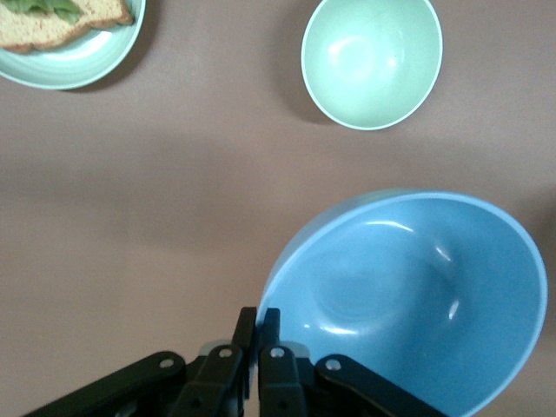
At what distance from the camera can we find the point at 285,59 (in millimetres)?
361

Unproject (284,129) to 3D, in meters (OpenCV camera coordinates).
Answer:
(0.004, -0.094, 0.384)

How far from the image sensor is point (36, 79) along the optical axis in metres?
0.335

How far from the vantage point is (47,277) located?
1.384ft

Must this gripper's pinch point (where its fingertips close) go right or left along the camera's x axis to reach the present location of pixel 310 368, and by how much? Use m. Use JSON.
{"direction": "right", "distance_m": 0.021}

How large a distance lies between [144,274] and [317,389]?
37.0cm

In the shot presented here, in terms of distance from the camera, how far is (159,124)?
14.69 inches

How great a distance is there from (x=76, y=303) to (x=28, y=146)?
20.4 centimetres

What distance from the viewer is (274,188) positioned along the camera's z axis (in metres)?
0.404

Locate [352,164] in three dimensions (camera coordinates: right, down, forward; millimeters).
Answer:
(85, -57, 401)

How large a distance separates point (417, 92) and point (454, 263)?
21.7cm

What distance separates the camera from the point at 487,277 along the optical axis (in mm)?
171

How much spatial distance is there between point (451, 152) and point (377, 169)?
92mm

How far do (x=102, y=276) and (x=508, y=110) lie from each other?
535 millimetres

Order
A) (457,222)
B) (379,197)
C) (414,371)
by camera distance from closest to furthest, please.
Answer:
(379,197) → (457,222) → (414,371)

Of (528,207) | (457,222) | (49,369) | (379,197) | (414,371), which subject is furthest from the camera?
(49,369)

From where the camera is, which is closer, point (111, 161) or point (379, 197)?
point (379, 197)

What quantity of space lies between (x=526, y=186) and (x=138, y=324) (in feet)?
1.759

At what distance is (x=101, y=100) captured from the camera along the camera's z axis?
0.362m

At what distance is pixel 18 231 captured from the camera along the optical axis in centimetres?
40.1

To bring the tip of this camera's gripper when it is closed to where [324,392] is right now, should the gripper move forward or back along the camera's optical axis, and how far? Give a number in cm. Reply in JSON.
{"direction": "back", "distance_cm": 5.7}

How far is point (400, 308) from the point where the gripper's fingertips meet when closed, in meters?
0.087

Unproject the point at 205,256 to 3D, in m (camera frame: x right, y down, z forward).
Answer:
(-0.095, 0.056, 0.426)

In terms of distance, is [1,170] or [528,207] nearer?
[1,170]

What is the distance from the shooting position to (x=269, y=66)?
0.362 metres

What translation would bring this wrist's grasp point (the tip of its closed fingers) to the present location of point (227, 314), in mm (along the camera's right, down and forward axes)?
(-62, 75, 289)

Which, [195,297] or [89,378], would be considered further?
[89,378]
